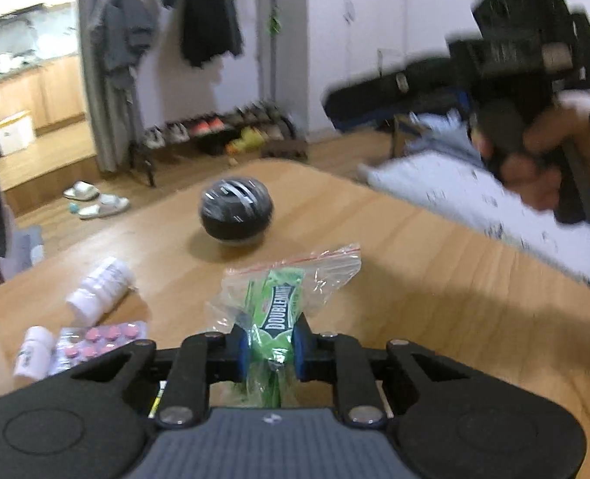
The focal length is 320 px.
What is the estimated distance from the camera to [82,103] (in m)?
2.493

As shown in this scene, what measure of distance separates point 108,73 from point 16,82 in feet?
6.333

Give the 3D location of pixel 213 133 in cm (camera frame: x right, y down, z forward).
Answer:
(-49.0, -65.4, 187.0)

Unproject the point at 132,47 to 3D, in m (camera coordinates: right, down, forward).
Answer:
(-0.774, -0.952, 1.235)

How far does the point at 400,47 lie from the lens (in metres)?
2.256

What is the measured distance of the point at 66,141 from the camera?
2013 millimetres

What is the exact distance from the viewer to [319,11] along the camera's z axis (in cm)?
166.5

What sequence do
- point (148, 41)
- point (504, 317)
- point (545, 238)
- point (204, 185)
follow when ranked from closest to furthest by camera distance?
point (504, 317), point (204, 185), point (545, 238), point (148, 41)

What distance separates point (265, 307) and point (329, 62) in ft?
7.050

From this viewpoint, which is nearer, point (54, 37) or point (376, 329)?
point (376, 329)

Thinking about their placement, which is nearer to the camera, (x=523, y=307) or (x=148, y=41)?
(x=523, y=307)

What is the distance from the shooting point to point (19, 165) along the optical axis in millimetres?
1664

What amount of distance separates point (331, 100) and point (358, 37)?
2.317 m

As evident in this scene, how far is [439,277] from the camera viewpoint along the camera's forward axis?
272 millimetres

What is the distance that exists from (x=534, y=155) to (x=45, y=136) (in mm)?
3427

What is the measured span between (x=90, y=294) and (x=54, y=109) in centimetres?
331.7

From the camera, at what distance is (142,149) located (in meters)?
1.606

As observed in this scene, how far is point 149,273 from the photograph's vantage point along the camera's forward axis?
0.904 feet

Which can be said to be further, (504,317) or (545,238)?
(545,238)

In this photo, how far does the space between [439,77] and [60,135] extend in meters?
3.127

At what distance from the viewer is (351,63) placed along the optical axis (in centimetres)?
203.0

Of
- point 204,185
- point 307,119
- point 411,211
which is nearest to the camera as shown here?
point 411,211

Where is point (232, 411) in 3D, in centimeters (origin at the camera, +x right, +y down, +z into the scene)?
(-1.3, 3.6, 6.0)
